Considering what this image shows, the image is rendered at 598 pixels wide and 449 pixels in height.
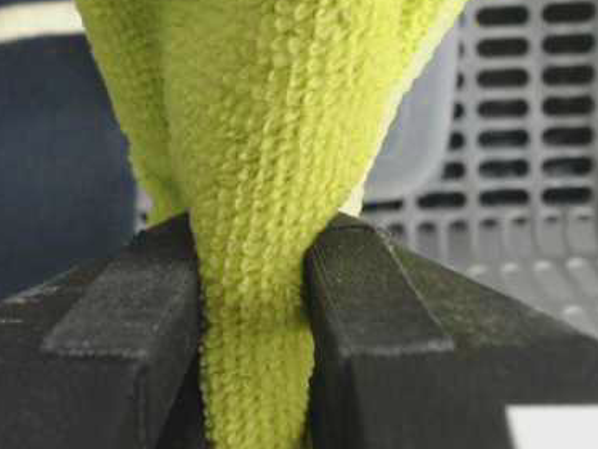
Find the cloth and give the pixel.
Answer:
(270, 7)

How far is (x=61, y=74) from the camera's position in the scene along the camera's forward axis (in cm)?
32.2

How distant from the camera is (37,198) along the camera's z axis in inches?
12.99

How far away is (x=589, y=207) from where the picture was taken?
1.363 ft

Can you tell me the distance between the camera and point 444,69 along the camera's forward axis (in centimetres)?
38.3

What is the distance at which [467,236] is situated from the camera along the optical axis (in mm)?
416

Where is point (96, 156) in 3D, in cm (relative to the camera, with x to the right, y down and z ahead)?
(-6.5, -2.2, 32.8)

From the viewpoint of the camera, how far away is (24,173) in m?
0.327

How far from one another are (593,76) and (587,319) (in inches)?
3.94

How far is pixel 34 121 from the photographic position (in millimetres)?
324

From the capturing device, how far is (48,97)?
12.71 inches

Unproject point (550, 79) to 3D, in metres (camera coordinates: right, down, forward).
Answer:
(0.100, -0.058, 0.404)

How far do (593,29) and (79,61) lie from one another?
196 mm

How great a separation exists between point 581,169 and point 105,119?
0.653 ft
